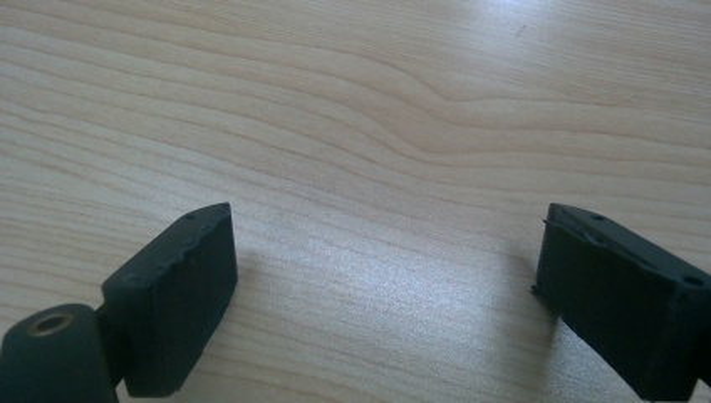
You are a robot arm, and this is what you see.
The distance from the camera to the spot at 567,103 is 13.4 centimeters.
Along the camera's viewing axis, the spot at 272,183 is 11.8 centimeters out.
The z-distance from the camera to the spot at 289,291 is 10.2 centimeters.
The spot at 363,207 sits 11.4 centimeters from the camera.
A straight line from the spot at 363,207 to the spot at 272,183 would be 3.0 centimeters long.
